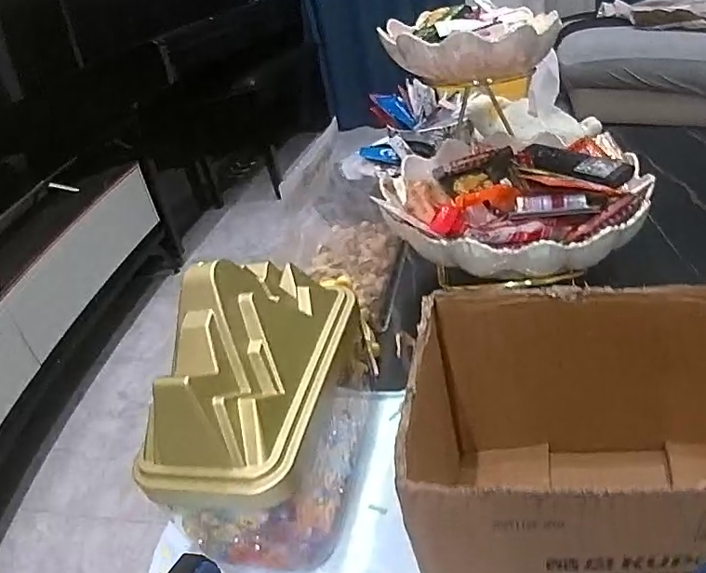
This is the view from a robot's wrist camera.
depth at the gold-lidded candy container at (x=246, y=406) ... 13 inches
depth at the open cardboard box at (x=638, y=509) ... 8 inches
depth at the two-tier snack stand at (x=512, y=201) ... 20 inches
